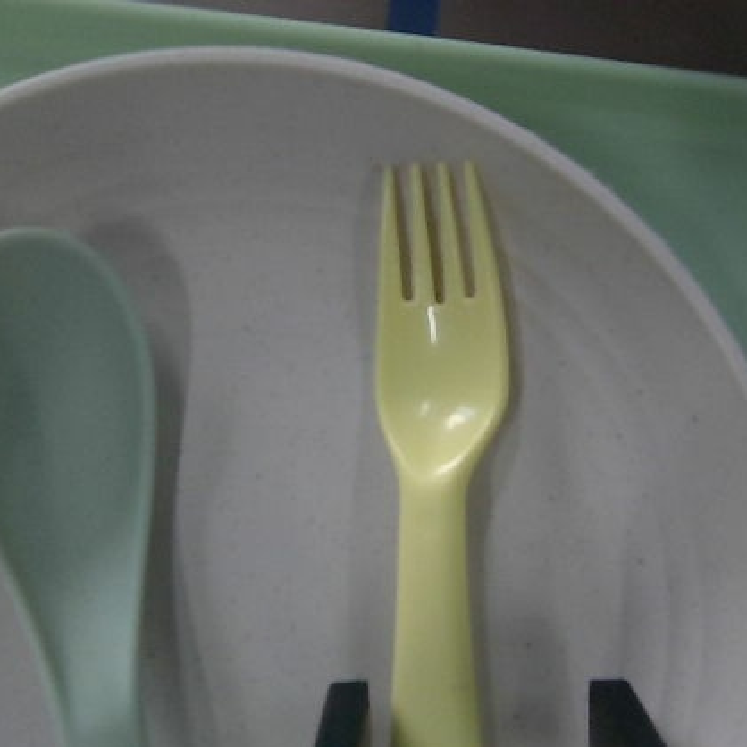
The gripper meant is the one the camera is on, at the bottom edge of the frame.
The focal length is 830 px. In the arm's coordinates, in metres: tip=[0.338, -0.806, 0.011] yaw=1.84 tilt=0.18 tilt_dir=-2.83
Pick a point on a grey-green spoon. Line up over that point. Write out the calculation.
Grey-green spoon: at (49, 395)
Where the gripper would land: (478, 730)
Gap right in the image ~ -0.083 m
Gap up in the image ~ 0.067 m
Image right, in the arm's axes = (cos(yaw), sin(yaw)) = (cos(1.84), sin(1.84)) = (-0.266, 0.964)
Image up, in the arm's axes = (-sin(yaw), cos(yaw)) = (-0.964, -0.266)
Move = gap right * image right + gap up * image up = -0.083 * (-0.266, 0.964) + 0.067 * (-0.964, -0.266) = (-0.043, -0.098) m
Goal = tip + move = (0.338, -0.806) + (-0.043, -0.098) = (0.295, -0.904) m
Distance to move = sqrt((-0.043)**2 + (-0.098)**2) = 0.107 m
Lined up before moving (within 0.02 m)? 0.107 >= 0.02, so no
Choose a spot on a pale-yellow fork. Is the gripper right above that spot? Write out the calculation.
Pale-yellow fork: at (438, 413)
Where the gripper would land: (478, 730)
Gap right in the image ~ -0.007 m
Gap up in the image ~ 0.062 m
Image right, in the arm's axes = (cos(yaw), sin(yaw)) = (cos(1.84), sin(1.84)) = (-0.266, 0.964)
Image up, in the arm's axes = (-sin(yaw), cos(yaw)) = (-0.964, -0.266)
Move = gap right * image right + gap up * image up = -0.007 * (-0.266, 0.964) + 0.062 * (-0.964, -0.266) = (-0.058, -0.023) m
Goal = tip + move = (0.338, -0.806) + (-0.058, -0.023) = (0.280, -0.829) m
Distance to move = sqrt((-0.058)**2 + (-0.023)**2) = 0.062 m
Lined up (within 0.02 m)? 0.062 >= 0.02, so no
